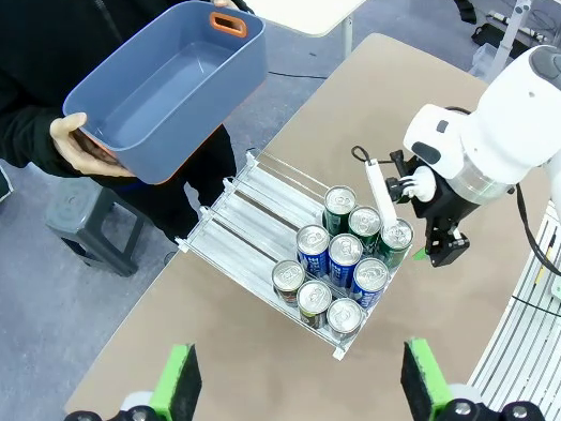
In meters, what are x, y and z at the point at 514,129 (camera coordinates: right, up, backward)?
(0.200, 0.073, -0.284)

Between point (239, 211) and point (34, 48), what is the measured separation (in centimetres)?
49.5

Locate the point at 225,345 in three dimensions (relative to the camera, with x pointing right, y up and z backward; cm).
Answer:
(-10.1, -24.2, -66.1)

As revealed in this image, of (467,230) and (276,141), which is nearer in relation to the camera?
(467,230)

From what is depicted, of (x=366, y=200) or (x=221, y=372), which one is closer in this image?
(x=221, y=372)

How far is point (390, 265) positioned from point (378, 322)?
109 millimetres

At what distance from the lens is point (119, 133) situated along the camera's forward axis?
0.570 meters

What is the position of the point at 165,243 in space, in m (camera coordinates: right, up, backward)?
(-0.545, -0.153, -1.762)

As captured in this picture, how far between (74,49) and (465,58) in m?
2.237

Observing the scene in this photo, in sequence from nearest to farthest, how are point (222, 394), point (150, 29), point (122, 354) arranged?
point (150, 29) → point (222, 394) → point (122, 354)

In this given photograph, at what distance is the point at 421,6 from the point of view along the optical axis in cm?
233.2

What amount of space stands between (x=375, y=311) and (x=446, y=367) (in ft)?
0.556

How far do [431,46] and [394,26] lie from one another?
0.956ft

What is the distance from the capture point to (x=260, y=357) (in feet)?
2.118

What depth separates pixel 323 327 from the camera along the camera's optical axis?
25.30 inches

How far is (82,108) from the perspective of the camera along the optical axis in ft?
1.731

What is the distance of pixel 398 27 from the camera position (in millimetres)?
2243

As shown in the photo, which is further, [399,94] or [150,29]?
[399,94]

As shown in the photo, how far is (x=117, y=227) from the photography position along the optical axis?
5.862 feet

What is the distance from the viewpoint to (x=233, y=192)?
0.788m

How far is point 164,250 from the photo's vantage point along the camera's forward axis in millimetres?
1745

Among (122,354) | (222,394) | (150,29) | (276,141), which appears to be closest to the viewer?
(150,29)

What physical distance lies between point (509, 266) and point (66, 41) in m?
0.900
